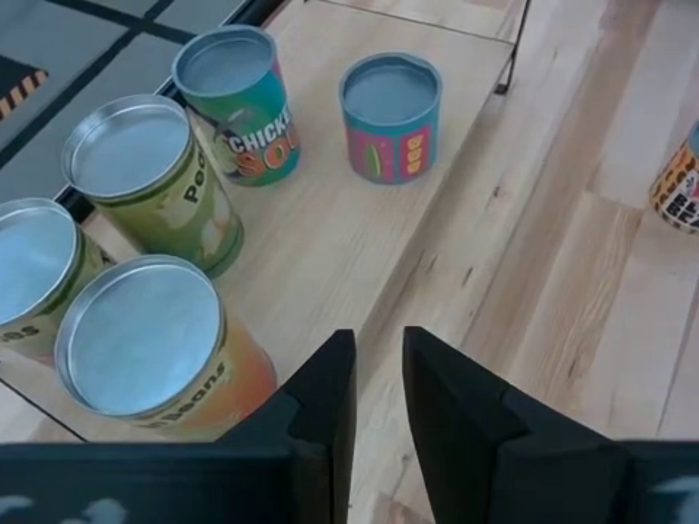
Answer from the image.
The range from the camera to the surface at <24, 89> is 1.89 m.
From where the picture was taken, the surface at <255, 403> is about 0.24 m away.
In this image, the depth of the surface at <367, 198> is roughly 0.33 m.
The additional distance from the camera to the surface at <401, 425>, beyond the surface at <280, 465>, is 0.26 m.
Of the surface at <487, 188> and the surface at <379, 469>, the lower depth value goes to the surface at <379, 469>.
